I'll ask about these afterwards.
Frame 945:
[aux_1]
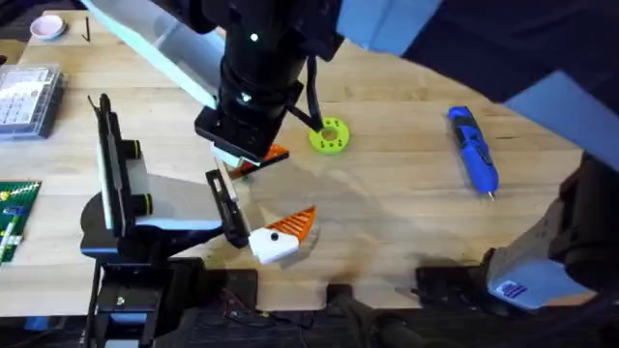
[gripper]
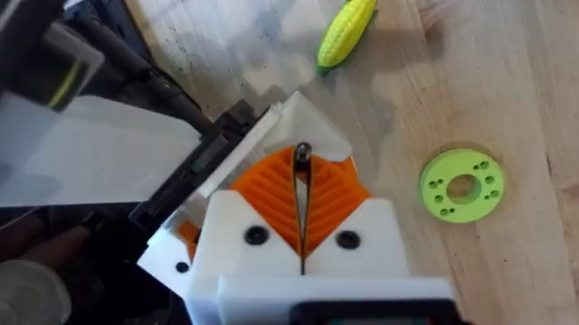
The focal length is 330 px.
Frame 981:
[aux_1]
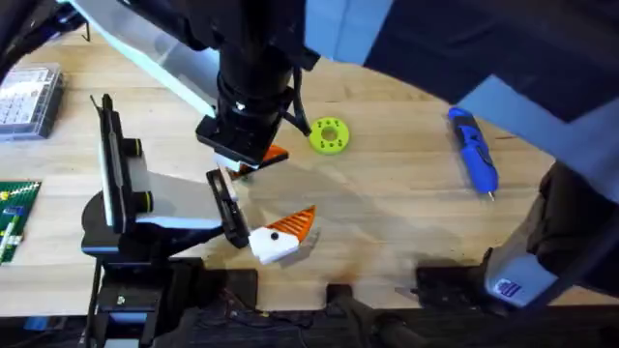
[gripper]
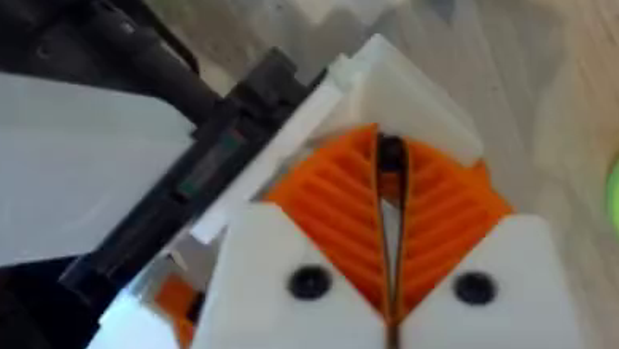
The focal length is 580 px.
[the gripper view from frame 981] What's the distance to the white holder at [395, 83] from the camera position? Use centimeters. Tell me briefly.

About 18.0 centimeters.

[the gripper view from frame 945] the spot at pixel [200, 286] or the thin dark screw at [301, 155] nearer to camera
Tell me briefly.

The spot at pixel [200, 286] is the nearer one.

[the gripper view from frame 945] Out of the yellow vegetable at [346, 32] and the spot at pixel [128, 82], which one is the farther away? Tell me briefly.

The yellow vegetable at [346, 32], I'd say.

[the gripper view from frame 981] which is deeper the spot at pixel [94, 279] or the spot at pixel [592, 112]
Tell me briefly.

The spot at pixel [592, 112], I'd say.

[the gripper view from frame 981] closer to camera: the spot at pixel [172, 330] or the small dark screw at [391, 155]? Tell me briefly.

I'd say the small dark screw at [391, 155].

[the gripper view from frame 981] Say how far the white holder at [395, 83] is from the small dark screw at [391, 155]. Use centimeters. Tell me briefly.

roughly 2.3 centimeters

